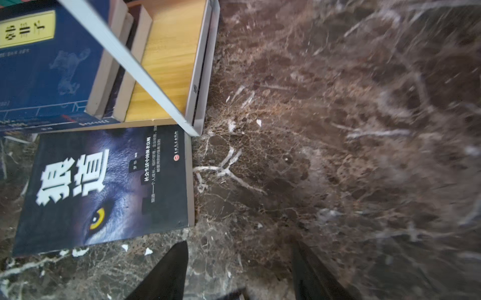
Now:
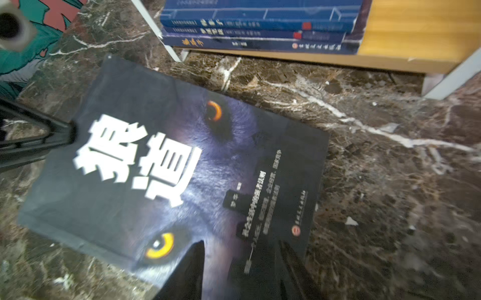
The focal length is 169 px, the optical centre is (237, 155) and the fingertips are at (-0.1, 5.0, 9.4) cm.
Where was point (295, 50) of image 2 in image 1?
[85, 126]
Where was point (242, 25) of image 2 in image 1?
[28, 120]
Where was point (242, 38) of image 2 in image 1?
[44, 125]
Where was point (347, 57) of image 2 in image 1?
[119, 124]
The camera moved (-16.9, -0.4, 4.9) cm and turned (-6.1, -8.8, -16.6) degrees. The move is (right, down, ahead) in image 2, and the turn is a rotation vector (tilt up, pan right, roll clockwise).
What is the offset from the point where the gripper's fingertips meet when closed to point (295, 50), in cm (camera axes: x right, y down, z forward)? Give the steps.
In image 1: (85, 126)
Lens distortion: small
Without the rotation = (85, 126) rotated by (6.1, 8.8, 16.6) degrees = (137, 76)
Disparity in x = 137 - 295 = -158 px
Pixels from centre = 137 - 237 = -100 px
Depth = (focal length × move right - pixels from centre × move ahead) / disparity = (169 × (-16.9) - (-100) × 4.9) / (-158) = (-2856.1 - (-490)) / (-158) = -2366.1 / (-158) = 15.0 cm
Right of the camera ≈ 5.2 cm
Down from the camera ≈ -8.8 cm
Offset = (right, down, depth) - fingertips = (5.2, -8.8, 15.0) - (-0.1, 5.0, 9.4) = (5.3, -13.8, 5.6) cm
Is that point where the fingertips would close? no
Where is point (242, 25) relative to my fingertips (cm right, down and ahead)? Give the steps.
In image 1: (28, 120)
Lens distortion: small
Without the rotation = (28, 120) rotated by (6.1, 8.8, 16.6) degrees = (94, 59)
Disparity in x = 94 - 242 = -148 px
Pixels from centre = 94 - 237 = -143 px
Depth = (focal length × move right - pixels from centre × move ahead) / disparity = (169 × (-16.9) - (-143) × 4.9) / (-148) = (-2856.1 - (-700.7)) / (-148) = -2155.4 / (-148) = 14.6 cm
Right of the camera ≈ 0.4 cm
Down from the camera ≈ -10.6 cm
Offset = (right, down, depth) - fingertips = (0.4, -10.6, 14.6) - (-0.1, 5.0, 9.4) = (0.5, -15.6, 5.2) cm
Is that point where the fingertips would close? no
